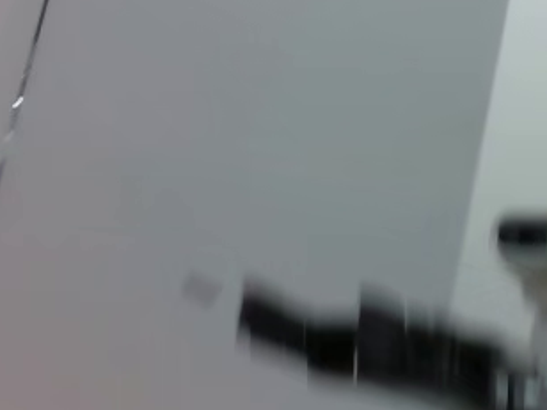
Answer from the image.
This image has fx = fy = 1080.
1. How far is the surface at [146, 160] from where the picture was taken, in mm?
929 mm
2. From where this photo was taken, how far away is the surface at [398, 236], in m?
0.891 m
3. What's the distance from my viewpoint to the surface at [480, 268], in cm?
243.1 cm
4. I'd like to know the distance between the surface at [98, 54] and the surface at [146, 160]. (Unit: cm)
10.7 cm
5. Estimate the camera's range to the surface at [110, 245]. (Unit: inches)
36.3 in
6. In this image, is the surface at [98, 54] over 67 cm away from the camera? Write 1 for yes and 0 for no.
1
